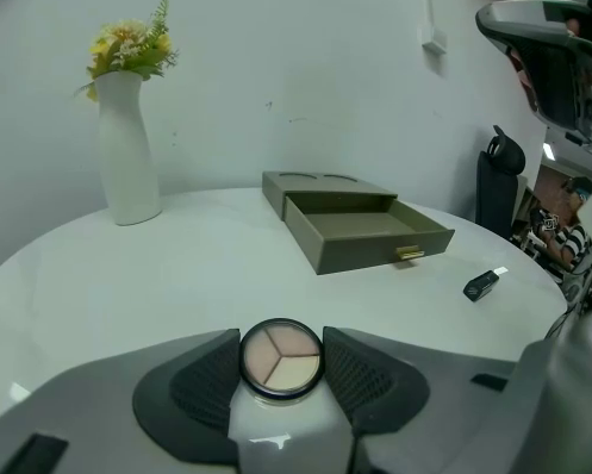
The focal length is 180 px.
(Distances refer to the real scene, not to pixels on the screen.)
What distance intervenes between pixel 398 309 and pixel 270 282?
0.12 metres

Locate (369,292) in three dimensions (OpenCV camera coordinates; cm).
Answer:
(7.4, 5.5, 16.9)

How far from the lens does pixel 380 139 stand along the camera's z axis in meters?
0.51

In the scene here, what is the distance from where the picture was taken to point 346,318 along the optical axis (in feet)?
0.46

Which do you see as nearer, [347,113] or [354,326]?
[354,326]

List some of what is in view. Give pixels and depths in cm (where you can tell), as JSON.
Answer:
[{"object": "olive box", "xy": [361, 228], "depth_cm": 29.3}, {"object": "black chair", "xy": [503, 179]}, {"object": "round compact", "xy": [281, 359], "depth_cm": 8.1}]

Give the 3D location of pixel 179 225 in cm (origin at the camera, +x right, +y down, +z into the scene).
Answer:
(-18.4, -1.9, 25.1)

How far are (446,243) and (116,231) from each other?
1.758 feet

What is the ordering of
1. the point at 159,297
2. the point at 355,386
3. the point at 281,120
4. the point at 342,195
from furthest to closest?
the point at 281,120
the point at 342,195
the point at 159,297
the point at 355,386

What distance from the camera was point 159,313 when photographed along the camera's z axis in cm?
11.8

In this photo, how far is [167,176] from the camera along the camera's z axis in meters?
0.41

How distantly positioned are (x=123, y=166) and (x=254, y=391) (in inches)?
13.14

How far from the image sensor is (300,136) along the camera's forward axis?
1.492 feet

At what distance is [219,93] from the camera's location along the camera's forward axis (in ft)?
1.16

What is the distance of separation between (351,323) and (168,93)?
1.938 ft

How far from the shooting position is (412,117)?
48.8cm

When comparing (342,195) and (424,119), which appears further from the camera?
(424,119)

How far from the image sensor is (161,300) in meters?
0.13
